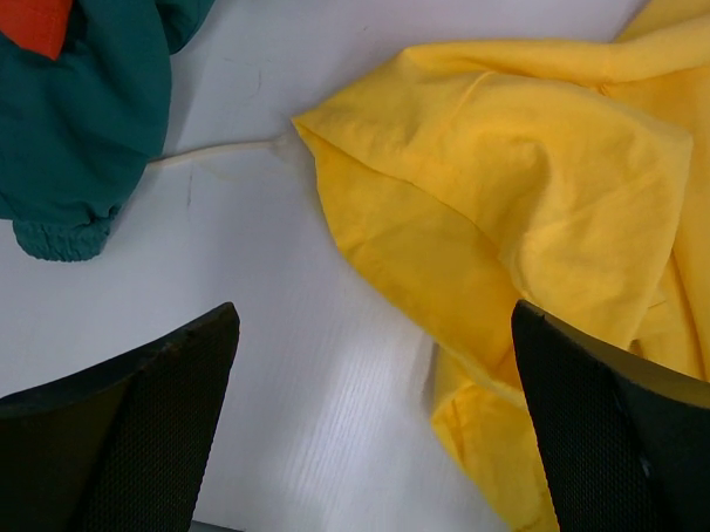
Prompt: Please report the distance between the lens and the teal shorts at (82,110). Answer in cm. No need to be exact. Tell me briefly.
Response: Close to 25 centimeters.

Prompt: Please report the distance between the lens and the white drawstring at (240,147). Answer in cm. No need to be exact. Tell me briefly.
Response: Close to 32 centimeters.

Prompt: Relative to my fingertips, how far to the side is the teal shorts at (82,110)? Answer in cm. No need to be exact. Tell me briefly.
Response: About 16 centimeters to the left.

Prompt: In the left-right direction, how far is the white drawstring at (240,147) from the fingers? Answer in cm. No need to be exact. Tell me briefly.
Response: Should be 9 centimeters to the left.

